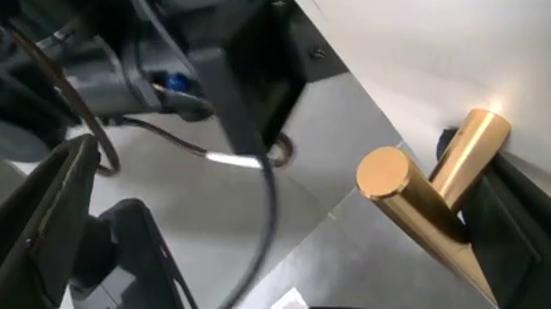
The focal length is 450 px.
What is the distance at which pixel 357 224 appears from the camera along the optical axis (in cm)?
93.0

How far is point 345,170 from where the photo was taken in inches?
35.55

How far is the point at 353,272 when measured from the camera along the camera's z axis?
2.933 feet

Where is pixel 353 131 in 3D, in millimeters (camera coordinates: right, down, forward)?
(141, -43, 843)

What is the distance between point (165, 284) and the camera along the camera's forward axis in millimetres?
451

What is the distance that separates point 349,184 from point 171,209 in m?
0.375

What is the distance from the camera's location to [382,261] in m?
0.865

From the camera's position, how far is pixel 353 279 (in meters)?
0.888

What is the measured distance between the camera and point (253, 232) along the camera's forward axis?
0.902 metres

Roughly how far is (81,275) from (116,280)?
4.2 centimetres

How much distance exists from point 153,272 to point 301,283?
1.783ft

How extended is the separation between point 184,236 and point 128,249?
329 mm

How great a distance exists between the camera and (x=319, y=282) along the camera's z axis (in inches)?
36.71

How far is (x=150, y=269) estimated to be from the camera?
47.1 cm

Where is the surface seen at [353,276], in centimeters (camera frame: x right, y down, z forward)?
(15.0, 23.9, 89.0)

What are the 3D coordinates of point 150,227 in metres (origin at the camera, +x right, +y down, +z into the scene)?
(-0.149, 0.086, 0.516)
